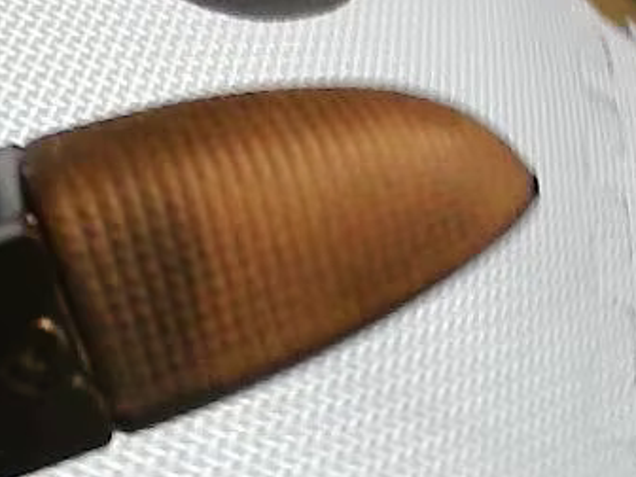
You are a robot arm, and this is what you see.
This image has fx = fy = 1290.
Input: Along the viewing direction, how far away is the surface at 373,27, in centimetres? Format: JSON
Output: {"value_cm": 41.5}
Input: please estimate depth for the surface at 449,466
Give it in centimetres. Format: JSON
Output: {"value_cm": 29.9}
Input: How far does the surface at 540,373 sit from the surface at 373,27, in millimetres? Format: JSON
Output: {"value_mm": 134}
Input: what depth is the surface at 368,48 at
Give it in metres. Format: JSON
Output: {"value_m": 0.403}
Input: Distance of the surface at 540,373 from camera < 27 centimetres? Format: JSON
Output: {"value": false}
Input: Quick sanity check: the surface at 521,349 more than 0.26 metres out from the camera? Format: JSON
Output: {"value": true}
